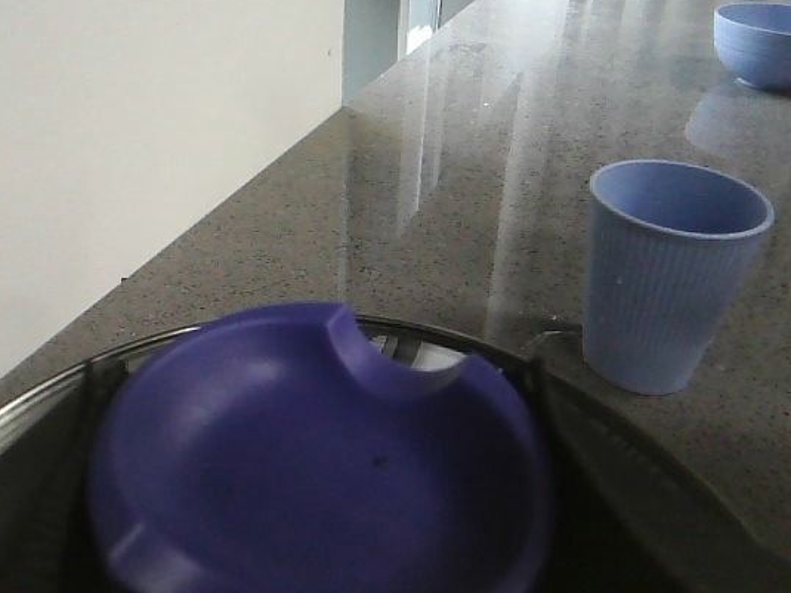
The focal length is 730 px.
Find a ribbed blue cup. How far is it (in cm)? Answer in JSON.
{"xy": [666, 274], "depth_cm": 34.4}
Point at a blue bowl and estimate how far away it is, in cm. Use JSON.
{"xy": [754, 39], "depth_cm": 76.5}
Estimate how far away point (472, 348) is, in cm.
17.3
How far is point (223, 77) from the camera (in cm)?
54.4
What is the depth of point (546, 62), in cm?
87.4
